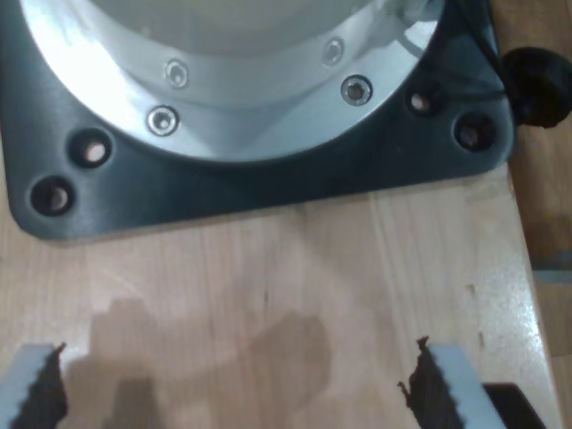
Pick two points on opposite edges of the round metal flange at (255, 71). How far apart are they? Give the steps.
Actual size ≈ 9.9 cm
Edge pixels: (38, 46), (397, 88)
Size in pixels = sqrt((397 - 38)^2 + (88 - 46)^2) = 361 px
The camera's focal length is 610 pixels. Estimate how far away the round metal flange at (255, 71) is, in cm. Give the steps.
Distance from the camera = focal length * actual size / size in pixels = 610 * 9.9 / 361 = 16.7 cm
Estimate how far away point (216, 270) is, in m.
0.18
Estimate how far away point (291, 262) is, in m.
0.18
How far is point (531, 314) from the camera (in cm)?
17.7
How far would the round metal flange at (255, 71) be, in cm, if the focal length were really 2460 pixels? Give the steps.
Distance from the camera = focal length * actual size / size in pixels = 2460 * 9.9 / 361 = 67.5 cm
